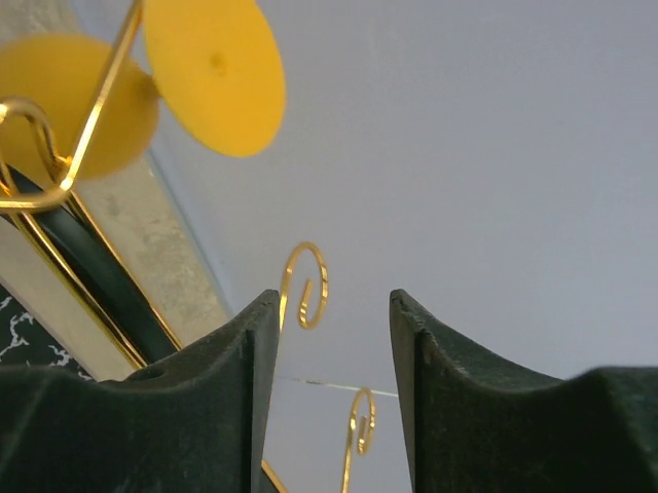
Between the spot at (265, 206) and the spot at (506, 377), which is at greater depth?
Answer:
the spot at (265, 206)
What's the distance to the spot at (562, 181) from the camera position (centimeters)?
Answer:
37.6cm
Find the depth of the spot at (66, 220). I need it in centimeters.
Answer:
11.2cm
